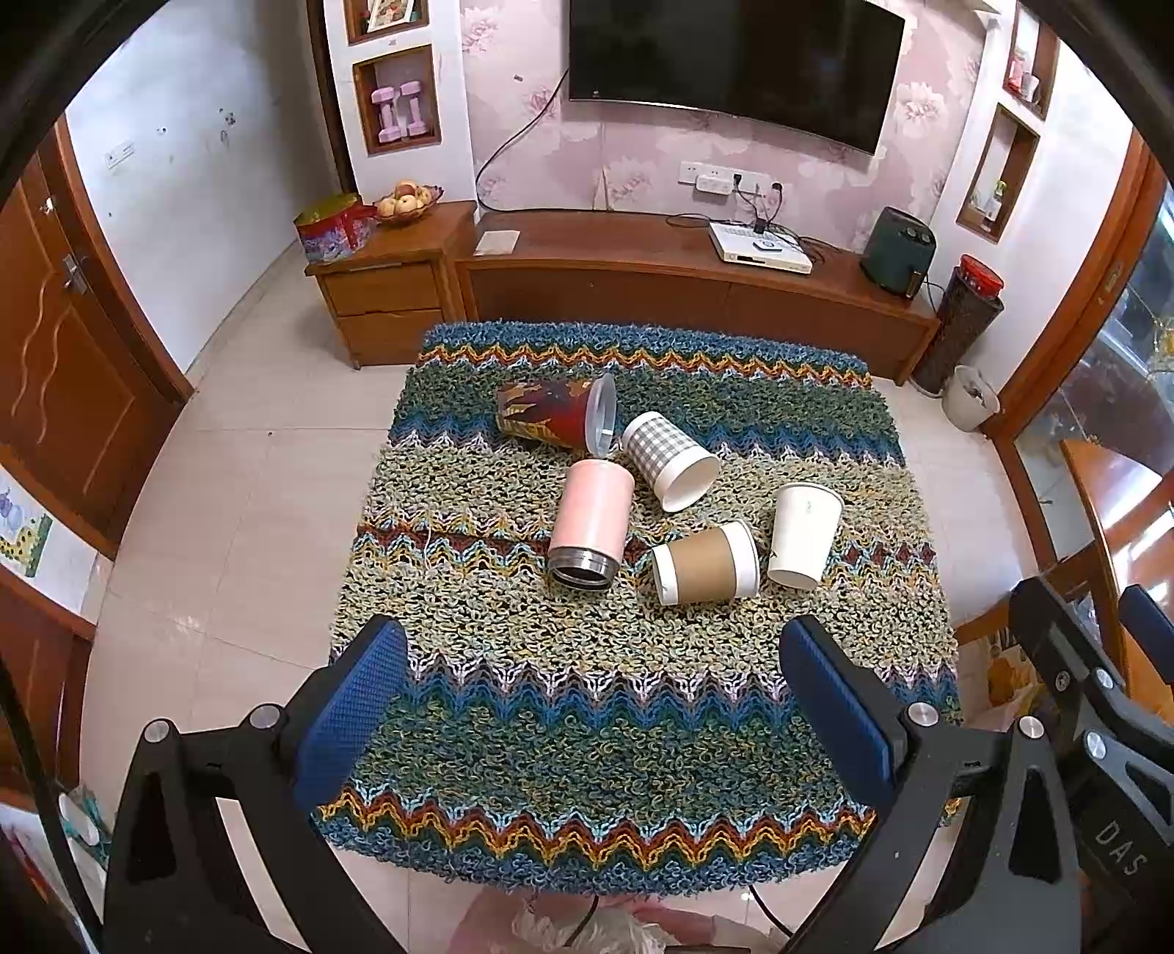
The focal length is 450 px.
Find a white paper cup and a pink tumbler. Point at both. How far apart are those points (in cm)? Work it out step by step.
White paper cup: pixel (808, 511), depth ≈ 38.5 cm
Pink tumbler: pixel (588, 538), depth ≈ 37.5 cm
Offset across the image ≈ 20.6 cm
Depth offset = 38.5 - 37.5 = 1.0 cm
Distance = √(offset across the image² + depth offset²) = √(20.6² + 1.0²) = 20.6 cm
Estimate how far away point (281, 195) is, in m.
1.705
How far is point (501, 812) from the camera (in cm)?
30.5
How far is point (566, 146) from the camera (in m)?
1.234
